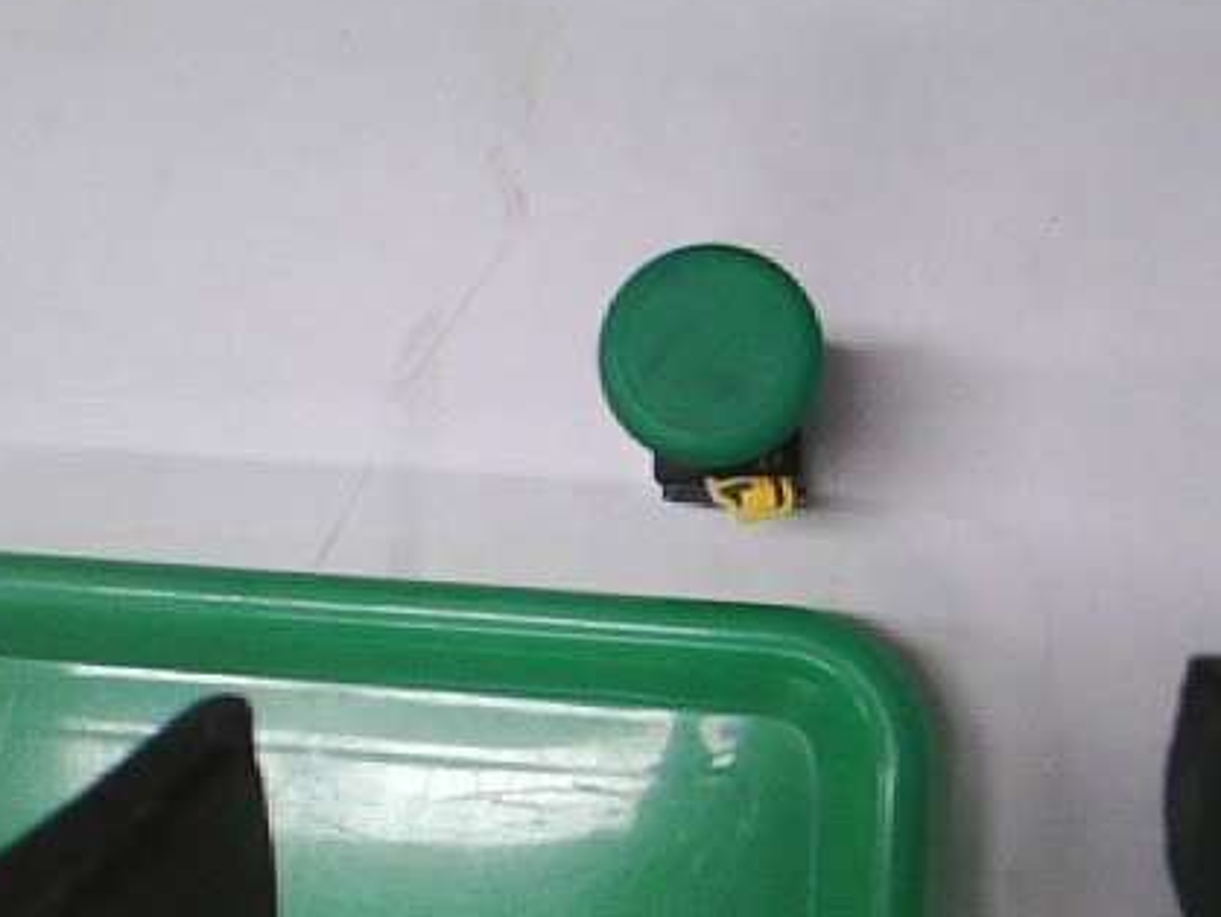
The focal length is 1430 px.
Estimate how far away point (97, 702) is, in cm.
31.1
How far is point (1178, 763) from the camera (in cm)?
11.3
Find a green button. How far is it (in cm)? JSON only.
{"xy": [708, 354], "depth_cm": 23.9}
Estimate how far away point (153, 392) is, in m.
0.326
